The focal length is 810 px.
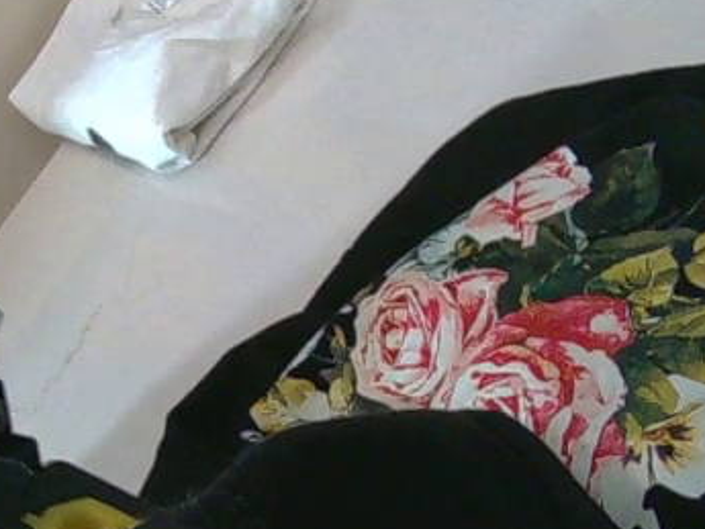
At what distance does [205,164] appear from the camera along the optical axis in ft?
1.754

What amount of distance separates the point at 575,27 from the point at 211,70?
0.224m

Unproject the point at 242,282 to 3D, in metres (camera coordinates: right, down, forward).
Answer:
(-0.063, 0.011, 0.455)

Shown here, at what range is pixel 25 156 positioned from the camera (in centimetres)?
71.2

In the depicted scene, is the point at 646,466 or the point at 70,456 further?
the point at 70,456

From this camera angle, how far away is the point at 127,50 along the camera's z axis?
554mm

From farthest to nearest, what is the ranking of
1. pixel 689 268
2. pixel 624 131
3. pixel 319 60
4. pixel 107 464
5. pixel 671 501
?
pixel 319 60, pixel 107 464, pixel 624 131, pixel 689 268, pixel 671 501

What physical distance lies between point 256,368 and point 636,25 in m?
0.243

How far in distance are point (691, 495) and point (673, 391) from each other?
3.4 centimetres

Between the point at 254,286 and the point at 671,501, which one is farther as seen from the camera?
the point at 254,286

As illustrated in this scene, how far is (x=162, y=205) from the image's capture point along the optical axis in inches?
21.11

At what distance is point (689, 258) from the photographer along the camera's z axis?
0.302 metres

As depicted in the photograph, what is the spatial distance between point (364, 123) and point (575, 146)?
0.151 m

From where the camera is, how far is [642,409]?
0.263 m

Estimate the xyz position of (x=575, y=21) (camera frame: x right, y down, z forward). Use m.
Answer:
(0.110, -0.121, 0.431)

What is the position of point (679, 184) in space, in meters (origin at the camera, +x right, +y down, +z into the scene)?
(0.122, -0.030, 0.328)

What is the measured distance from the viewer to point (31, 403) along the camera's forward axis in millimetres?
497

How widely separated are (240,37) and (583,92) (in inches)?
9.38

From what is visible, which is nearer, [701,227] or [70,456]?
[701,227]

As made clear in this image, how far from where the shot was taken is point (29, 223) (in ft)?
2.040

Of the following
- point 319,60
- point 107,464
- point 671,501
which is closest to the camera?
point 671,501

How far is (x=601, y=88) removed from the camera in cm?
38.1

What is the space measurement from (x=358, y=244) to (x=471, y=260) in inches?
3.34
